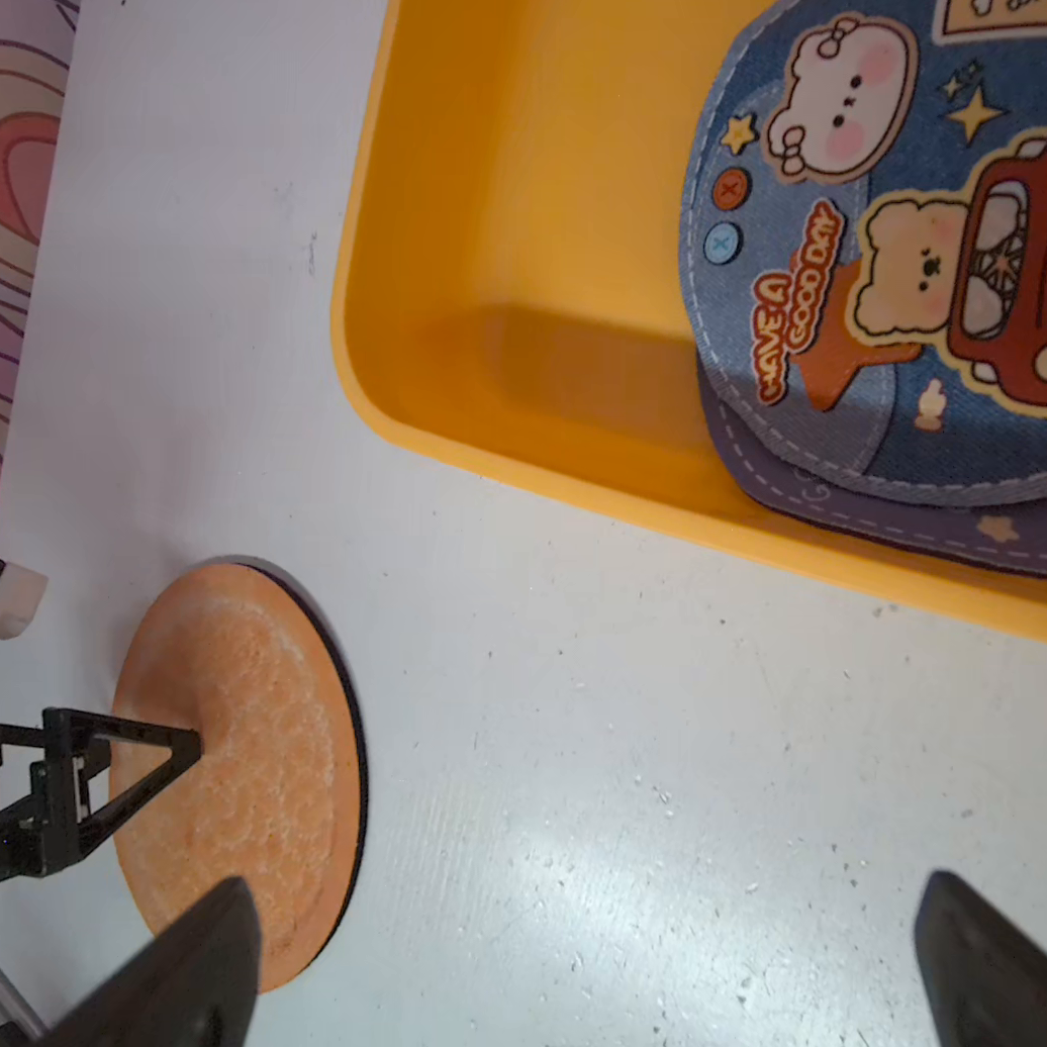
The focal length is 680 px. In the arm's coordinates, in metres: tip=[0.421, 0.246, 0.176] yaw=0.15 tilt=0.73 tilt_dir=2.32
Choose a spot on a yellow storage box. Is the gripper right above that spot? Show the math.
Yellow storage box: pixel (496, 267)
Spot straight below the gripper: (813, 734)
Error right in the picture ≈ -0.128 m
Error up in the picture ≈ 0.180 m
Picture right, in the arm's axes = (cos(yaw), sin(yaw)) = (cos(0.15), sin(0.15)) = (0.989, 0.149)
Picture up, in the arm's axes = (-sin(yaw), cos(yaw)) = (-0.149, 0.989)
Move = error right × picture right + error up × picture up = -0.128 × (0.989, 0.149) + 0.180 × (-0.149, 0.989) = (-0.153, 0.159) m
New position = tip + move = (0.421, 0.246) + (-0.153, 0.159) = (0.268, 0.405) m
Length of the move = √((-0.153)² + 0.159²) = 0.221 m
Lined up (within 0.02 m)? 0.221 ≥ 0.02, so no
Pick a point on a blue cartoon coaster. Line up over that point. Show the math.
Blue cartoon coaster: pixel (1022, 215)
Spot straight below the gripper: (813, 734)
Error right in the picture ≈ 0.068 m
Error up in the picture ≈ 0.145 m
Picture right, in the arm's axes = (cos(yaw), sin(yaw)) = (cos(0.15), sin(0.15)) = (0.989, 0.149)
Picture up, in the arm's axes = (-sin(yaw), cos(yaw)) = (-0.149, 0.989)
Move = error right × picture right + error up × picture up = 0.068 × (0.989, 0.149) + 0.145 × (-0.149, 0.989) = (0.046, 0.154) m
New position = tip + move = (0.421, 0.246) + (0.046, 0.154) = (0.467, 0.400) m
Length of the move = √(0.046² + 0.154²) = 0.161 m
Lined up already (within 0.02 m)? 0.161 ≥ 0.02, so no
